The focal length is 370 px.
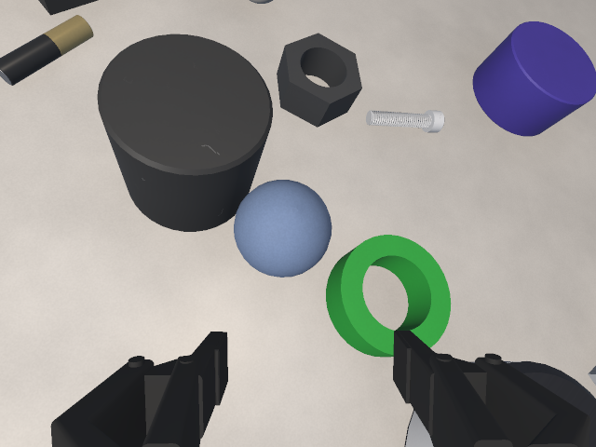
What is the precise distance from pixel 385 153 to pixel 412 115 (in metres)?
0.027

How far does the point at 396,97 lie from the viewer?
0.222 meters

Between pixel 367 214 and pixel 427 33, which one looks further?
pixel 427 33

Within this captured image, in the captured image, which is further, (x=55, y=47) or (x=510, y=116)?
(x=510, y=116)

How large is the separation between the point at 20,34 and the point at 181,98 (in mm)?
117

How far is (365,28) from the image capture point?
0.774 feet

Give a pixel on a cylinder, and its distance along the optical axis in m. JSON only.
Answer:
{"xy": [185, 128], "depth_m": 0.116}

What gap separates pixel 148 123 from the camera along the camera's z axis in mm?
114

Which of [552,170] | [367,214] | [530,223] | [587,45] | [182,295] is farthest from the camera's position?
[587,45]

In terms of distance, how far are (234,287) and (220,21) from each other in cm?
14.8

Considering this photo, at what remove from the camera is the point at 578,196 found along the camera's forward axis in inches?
9.19

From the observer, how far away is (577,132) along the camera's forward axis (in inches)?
10.04

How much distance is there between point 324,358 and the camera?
15.9cm

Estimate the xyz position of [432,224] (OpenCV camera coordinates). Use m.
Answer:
(0.071, 0.001, 0.197)

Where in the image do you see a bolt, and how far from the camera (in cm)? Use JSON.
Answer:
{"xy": [408, 119], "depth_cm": 20.6}

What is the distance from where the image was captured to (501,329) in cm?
18.6

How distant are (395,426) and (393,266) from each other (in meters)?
0.068

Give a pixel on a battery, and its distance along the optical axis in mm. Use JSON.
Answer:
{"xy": [44, 49], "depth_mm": 164}

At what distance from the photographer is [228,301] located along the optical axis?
0.514 ft

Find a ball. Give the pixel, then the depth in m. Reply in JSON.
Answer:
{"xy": [282, 228], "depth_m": 0.133}

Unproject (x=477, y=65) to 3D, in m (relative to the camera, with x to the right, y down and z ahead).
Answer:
(0.121, -0.107, 0.252)

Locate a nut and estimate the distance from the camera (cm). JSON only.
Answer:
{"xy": [323, 67], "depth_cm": 20.4}
